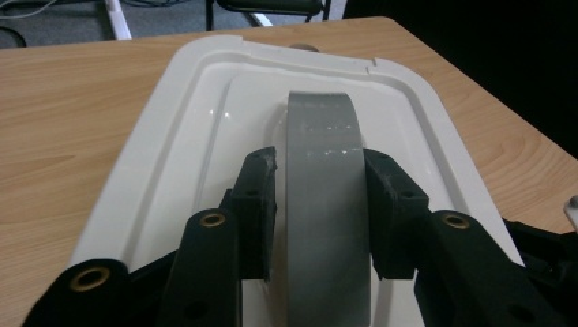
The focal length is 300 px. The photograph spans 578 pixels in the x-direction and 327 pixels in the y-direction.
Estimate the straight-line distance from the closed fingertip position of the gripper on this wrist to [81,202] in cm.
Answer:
22.8

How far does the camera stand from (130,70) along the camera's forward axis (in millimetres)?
360

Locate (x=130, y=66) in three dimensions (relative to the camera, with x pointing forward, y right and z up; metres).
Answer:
(0.365, -0.196, 0.121)

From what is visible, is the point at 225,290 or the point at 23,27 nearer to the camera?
the point at 225,290

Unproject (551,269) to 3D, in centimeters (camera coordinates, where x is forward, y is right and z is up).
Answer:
(18.5, 16.6, -6.7)

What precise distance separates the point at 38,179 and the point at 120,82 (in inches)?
5.68

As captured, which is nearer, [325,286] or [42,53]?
[325,286]

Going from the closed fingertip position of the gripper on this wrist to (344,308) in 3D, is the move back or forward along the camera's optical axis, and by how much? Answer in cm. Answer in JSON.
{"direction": "back", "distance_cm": 2.5}

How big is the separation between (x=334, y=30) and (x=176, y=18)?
4.605 ft

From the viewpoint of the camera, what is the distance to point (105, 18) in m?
1.504

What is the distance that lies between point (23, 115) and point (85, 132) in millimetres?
65

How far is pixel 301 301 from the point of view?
8.6 cm

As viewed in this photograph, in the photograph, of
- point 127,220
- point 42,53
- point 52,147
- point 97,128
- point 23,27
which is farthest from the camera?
point 23,27

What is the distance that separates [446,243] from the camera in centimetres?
6.5

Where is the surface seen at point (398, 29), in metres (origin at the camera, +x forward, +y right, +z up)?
(0.565, 0.214, 0.258)

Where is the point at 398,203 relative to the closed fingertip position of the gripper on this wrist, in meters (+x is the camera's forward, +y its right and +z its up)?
(-0.036, 0.018, -0.004)

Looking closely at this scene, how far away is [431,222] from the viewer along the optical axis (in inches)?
2.85

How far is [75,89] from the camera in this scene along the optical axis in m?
0.326

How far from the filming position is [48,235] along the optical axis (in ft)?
0.737

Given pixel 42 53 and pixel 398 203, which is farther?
pixel 42 53

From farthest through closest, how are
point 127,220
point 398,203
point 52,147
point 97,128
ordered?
point 97,128 → point 52,147 → point 127,220 → point 398,203

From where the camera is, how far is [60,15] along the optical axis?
145.5 cm

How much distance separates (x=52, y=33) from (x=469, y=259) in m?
1.829

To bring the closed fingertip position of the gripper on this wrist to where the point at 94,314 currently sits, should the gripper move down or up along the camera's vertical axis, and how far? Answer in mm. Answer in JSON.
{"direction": "down", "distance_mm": 18}

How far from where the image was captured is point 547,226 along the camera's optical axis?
1.019 ft

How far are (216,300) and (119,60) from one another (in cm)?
40.7

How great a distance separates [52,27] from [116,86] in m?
1.491
